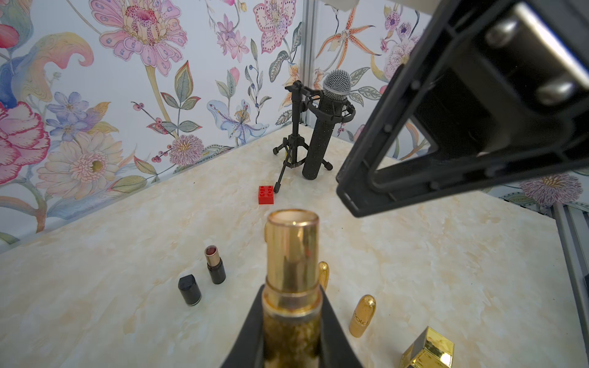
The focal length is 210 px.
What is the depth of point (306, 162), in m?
0.493
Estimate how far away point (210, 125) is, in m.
0.573
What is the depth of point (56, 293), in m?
0.288
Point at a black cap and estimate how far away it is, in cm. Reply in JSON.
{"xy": [187, 284], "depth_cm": 26.4}
